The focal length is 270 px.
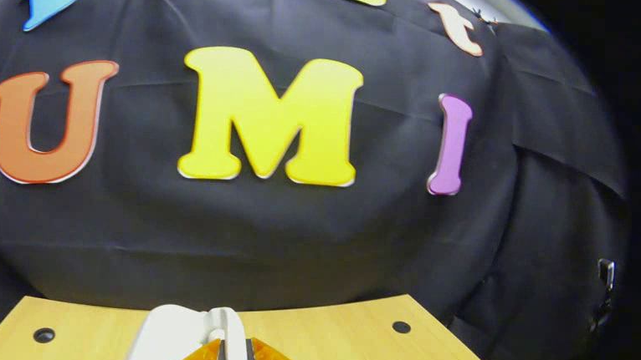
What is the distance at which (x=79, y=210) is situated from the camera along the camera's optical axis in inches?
12.80

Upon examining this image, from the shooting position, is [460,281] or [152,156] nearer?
[152,156]

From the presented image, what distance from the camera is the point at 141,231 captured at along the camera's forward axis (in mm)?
379

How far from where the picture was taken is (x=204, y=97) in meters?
0.40

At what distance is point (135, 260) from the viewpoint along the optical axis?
0.38 meters

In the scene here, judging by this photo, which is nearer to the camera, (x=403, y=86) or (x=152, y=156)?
(x=152, y=156)

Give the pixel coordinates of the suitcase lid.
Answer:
(165, 347)

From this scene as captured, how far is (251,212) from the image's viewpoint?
45.3cm

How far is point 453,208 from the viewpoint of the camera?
2.201 ft

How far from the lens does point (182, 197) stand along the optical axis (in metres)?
0.40

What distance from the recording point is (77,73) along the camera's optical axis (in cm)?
29.6

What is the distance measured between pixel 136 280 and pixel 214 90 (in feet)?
1.43

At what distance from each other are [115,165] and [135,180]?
0.161 ft

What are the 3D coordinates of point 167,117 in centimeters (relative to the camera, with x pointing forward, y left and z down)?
(37.9, 24.1, -13.0)

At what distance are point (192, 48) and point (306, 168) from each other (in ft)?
1.07

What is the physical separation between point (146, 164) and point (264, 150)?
0.20 metres

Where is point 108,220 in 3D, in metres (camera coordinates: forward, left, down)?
(0.351, 0.367, 0.066)

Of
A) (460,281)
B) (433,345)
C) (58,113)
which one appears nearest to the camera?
(58,113)
